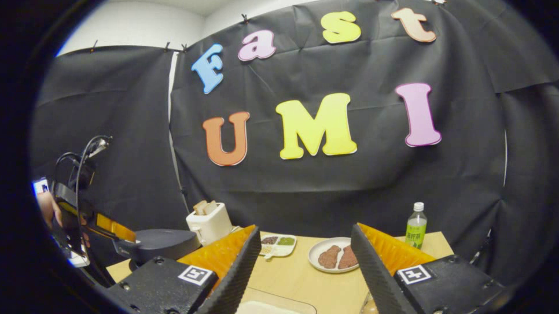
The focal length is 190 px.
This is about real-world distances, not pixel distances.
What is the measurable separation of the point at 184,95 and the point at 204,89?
160mm

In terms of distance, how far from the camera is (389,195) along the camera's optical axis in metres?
0.674

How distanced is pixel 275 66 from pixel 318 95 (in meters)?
0.294

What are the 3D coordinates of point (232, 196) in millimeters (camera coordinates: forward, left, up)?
(990, 266, -246)

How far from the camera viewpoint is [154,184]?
3.183ft

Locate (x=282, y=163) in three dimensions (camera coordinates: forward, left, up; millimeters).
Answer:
(871, -12, -37)

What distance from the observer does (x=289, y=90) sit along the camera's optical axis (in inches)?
33.03

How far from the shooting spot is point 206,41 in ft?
3.195

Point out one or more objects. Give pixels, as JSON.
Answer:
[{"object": "cooker", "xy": [164, 244]}]

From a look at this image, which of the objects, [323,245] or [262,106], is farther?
[262,106]

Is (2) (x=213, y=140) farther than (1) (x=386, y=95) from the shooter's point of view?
Yes

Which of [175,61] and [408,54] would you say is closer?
[408,54]

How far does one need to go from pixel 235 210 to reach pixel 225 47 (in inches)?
43.46

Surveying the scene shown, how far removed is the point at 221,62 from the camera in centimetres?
93.2

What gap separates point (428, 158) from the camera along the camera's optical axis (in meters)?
0.588

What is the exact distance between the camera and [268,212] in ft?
2.995

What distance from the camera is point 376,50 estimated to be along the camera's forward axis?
2.126 ft

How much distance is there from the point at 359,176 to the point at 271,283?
0.582 m
